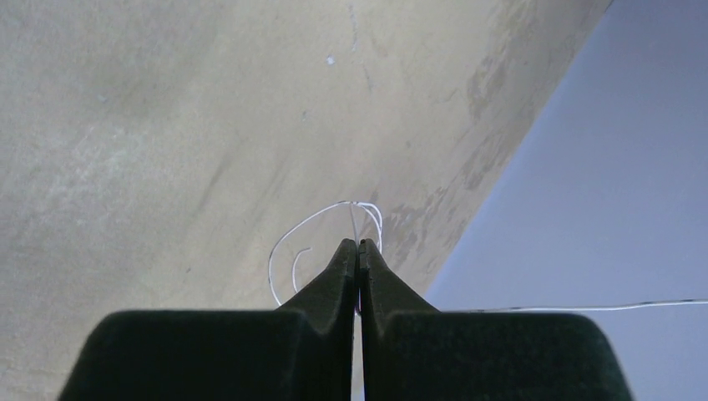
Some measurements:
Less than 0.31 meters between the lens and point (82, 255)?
Yes

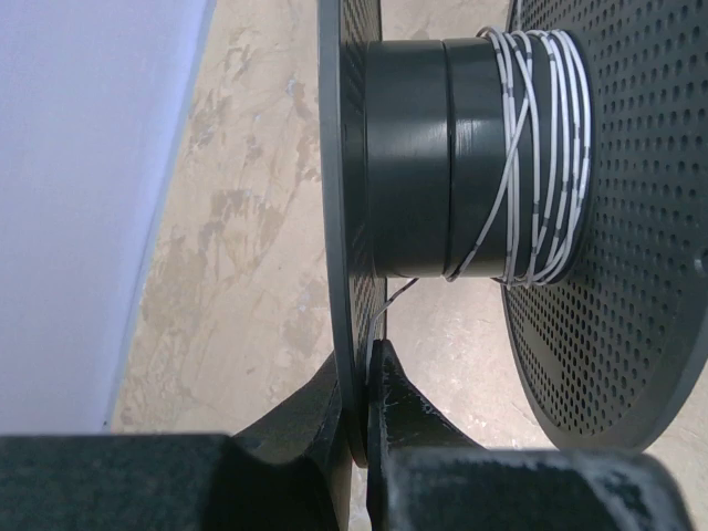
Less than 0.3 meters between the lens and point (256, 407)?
No

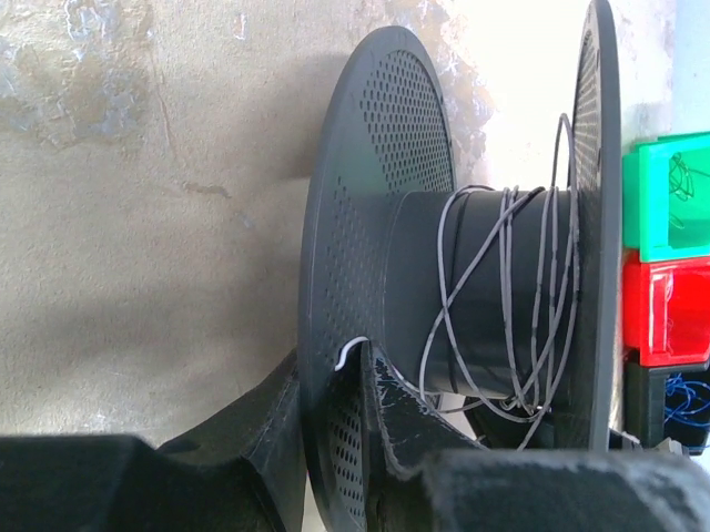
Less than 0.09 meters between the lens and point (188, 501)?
Yes

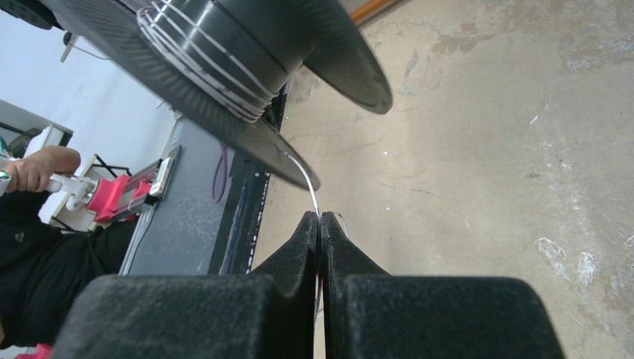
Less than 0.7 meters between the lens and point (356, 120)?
Yes

